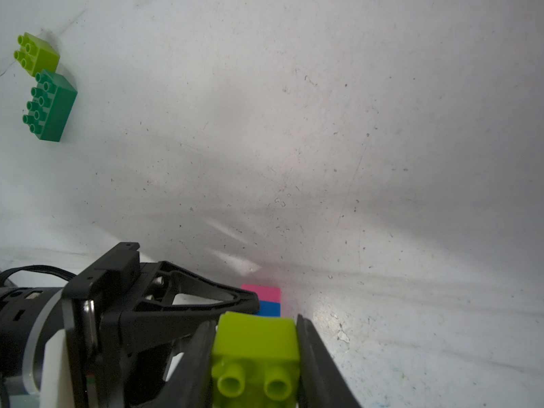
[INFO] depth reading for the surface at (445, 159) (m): 0.148
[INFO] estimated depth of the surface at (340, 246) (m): 0.170
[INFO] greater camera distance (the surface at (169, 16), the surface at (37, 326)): surface at (169, 16)
